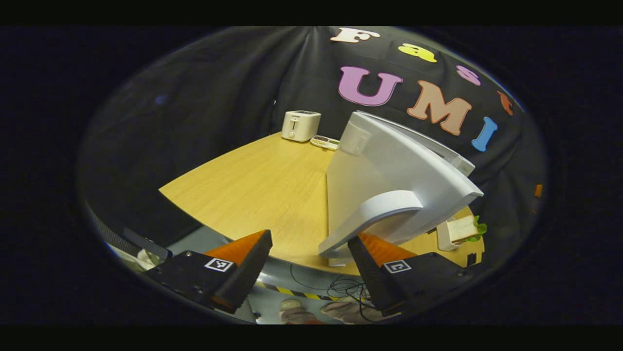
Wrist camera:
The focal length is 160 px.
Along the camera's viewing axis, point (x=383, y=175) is 161 mm out.
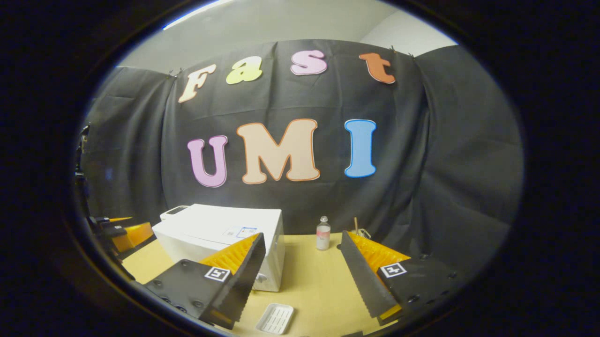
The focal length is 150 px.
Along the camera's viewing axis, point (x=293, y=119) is 620 mm out.
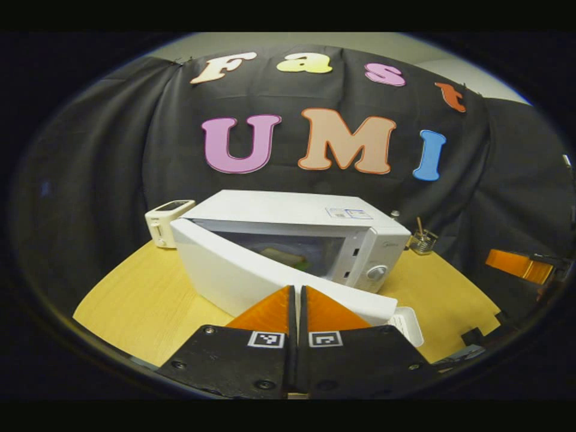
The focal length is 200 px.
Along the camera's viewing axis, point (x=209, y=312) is 343 mm out.
